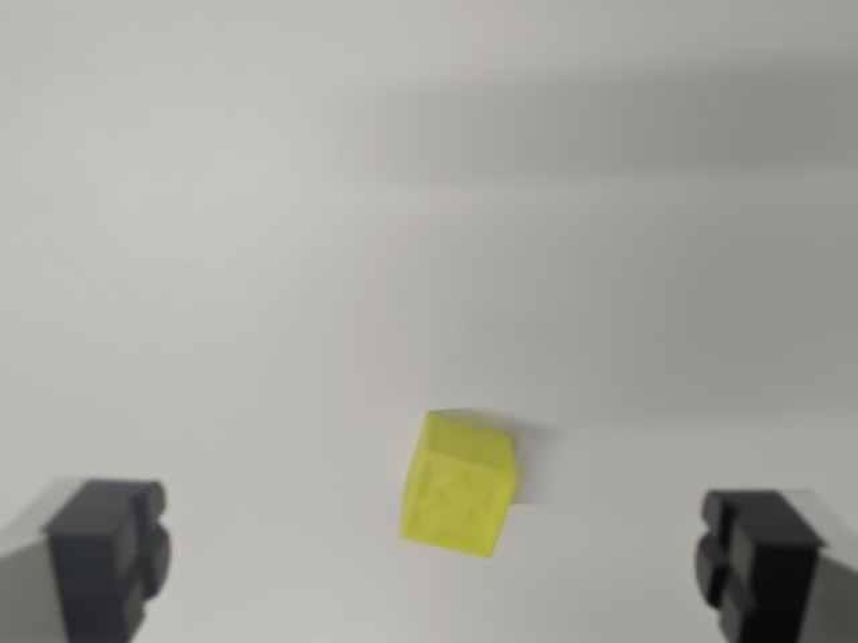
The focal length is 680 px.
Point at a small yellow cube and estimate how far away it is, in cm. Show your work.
Pixel: (463, 476)
Edge pixels: (442, 547), (479, 425)
Span in the image = sqrt((479 - 442)**2 + (547 - 425)**2) = 127 px
Physical span ~ 7.4 cm
Distance = focal length * physical span / span in the image = 680 * 7.4 / 127 = 39.6 cm
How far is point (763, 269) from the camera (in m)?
0.39
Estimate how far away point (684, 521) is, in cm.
43.8
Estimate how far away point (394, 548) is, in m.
0.45
